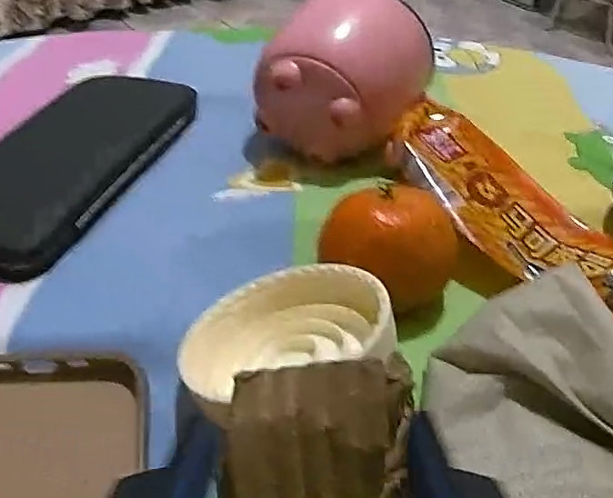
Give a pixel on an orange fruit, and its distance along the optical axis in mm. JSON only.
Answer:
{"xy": [388, 245], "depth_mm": 174}

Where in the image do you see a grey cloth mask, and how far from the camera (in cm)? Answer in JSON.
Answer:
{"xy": [561, 413], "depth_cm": 14.3}

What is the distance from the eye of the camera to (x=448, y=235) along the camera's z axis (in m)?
0.184

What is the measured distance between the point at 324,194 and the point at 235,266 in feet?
0.191

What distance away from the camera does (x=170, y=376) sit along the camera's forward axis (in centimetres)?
16.6

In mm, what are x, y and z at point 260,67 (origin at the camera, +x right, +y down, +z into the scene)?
(-20, -82, 244)

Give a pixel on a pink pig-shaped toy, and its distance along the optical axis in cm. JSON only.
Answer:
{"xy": [347, 82], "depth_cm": 23.1}

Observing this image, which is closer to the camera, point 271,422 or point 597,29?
point 271,422

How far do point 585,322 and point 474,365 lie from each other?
3.7cm

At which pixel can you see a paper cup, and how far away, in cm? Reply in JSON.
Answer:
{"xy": [287, 337], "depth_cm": 15.6}

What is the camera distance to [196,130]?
0.285 metres

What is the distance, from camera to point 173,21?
197.9 centimetres

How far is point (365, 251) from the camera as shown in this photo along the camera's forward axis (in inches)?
6.86

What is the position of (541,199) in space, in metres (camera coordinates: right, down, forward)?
(0.104, -0.023, 0.233)

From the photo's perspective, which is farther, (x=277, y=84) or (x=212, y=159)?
(x=212, y=159)

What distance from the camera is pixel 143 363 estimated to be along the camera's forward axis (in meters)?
0.168

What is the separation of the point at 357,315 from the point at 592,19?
271.5cm

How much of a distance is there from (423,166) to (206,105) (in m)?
0.145

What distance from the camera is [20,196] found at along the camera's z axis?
214 millimetres

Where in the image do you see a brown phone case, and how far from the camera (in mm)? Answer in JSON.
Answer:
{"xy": [25, 441], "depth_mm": 141}

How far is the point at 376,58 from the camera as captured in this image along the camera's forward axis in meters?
0.235

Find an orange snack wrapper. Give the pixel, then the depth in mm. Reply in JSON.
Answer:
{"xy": [534, 209], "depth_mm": 229}

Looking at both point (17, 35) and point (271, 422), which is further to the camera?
point (17, 35)
